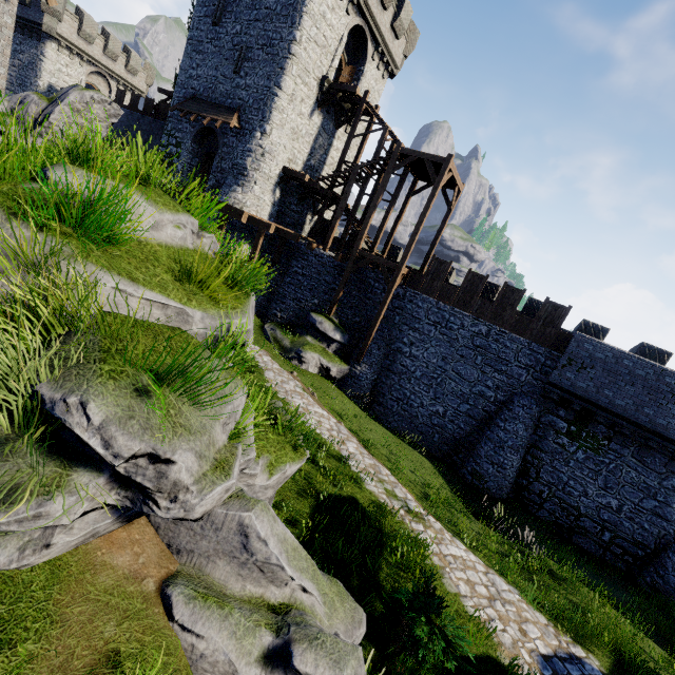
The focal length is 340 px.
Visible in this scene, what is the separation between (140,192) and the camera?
15.2 feet

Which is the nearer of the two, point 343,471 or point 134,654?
point 134,654

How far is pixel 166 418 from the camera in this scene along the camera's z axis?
271 centimetres

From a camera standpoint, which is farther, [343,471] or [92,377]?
[343,471]

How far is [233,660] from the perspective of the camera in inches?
113

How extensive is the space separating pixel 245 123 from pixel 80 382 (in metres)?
22.8

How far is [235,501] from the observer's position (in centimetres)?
334

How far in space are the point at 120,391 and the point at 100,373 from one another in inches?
7.9

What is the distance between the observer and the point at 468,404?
1820cm

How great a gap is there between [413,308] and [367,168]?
9.05 meters

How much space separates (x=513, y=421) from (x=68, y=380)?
17947mm

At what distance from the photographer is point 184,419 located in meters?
2.86

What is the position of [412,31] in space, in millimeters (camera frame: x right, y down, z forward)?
(5603, -22766, 25078)

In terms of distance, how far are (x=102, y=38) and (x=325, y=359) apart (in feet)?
131

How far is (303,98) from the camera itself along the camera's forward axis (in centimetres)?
2059

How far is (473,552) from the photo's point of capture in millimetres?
9352

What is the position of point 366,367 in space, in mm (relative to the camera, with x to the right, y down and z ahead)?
(1703, 1765, 19812)

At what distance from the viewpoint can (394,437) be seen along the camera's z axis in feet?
57.2

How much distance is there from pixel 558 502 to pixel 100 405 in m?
20.2

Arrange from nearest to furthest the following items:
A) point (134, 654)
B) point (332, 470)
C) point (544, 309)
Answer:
point (134, 654), point (332, 470), point (544, 309)

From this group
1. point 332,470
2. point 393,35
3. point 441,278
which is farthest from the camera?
point 393,35

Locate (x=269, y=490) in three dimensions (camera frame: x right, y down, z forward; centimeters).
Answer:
(-111, 250, 549)

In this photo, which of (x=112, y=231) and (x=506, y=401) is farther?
(x=506, y=401)
